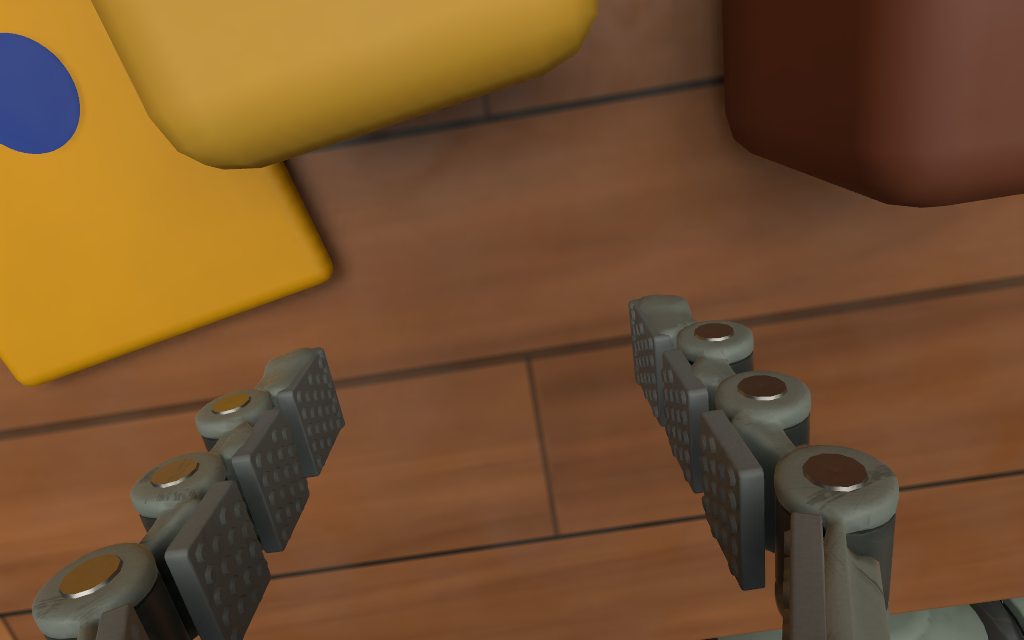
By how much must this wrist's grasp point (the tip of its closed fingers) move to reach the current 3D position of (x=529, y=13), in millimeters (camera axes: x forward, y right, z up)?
(-38, 10, 69)

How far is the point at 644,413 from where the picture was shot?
0.871 ft

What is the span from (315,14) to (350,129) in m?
0.021

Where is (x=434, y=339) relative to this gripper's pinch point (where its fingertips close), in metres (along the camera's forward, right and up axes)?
(0.103, -0.023, 0.009)

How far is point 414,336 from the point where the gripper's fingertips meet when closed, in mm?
107

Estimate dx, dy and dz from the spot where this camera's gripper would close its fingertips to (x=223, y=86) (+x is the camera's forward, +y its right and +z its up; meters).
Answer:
(-0.036, -0.043, 0.057)

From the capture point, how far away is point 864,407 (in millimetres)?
267

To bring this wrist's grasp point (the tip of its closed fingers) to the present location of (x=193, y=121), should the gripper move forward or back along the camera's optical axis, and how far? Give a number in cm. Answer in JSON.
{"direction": "back", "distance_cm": 3.2}

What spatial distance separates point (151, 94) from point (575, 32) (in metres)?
0.076

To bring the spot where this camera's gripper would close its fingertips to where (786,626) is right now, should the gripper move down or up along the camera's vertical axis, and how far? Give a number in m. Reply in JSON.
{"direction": "down", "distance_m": 0.017}

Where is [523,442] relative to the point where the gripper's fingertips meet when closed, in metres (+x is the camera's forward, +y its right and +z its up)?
(0.121, 0.012, -0.034)

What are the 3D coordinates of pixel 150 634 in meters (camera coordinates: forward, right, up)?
(0.090, -0.050, -0.044)

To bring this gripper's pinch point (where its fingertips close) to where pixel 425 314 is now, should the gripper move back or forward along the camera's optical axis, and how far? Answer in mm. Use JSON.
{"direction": "forward", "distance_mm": 99}

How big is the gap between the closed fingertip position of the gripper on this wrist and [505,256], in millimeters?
99

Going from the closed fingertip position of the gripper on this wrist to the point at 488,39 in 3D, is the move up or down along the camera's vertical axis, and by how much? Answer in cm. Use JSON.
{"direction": "up", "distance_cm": 6.5}

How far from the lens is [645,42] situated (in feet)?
0.700

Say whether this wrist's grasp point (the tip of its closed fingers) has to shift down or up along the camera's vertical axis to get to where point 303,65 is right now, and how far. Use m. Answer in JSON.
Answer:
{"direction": "up", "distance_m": 0.060}

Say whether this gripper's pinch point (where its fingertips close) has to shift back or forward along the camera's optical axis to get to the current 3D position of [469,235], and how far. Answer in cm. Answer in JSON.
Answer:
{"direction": "forward", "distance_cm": 8.8}

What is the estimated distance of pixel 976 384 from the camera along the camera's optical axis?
26.4cm

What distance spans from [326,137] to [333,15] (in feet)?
0.075
